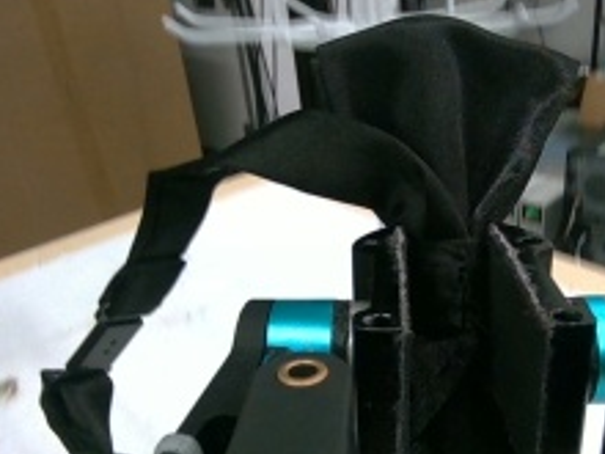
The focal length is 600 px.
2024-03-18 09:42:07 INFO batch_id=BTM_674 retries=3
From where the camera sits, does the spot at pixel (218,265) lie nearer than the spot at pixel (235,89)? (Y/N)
Y.
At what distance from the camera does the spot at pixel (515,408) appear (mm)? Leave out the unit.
82
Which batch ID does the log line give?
BTM_674
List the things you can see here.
A black bow tie with a strap, gripper jaws, a white tabletop, a brown panel, white wire-like bars
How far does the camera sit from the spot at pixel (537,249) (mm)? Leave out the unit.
88
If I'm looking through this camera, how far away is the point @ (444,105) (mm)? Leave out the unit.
105
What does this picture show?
A gripper with black jaws and teal parts holds a black bow tie with a strap above a white tabletop, with some clutter in the background.
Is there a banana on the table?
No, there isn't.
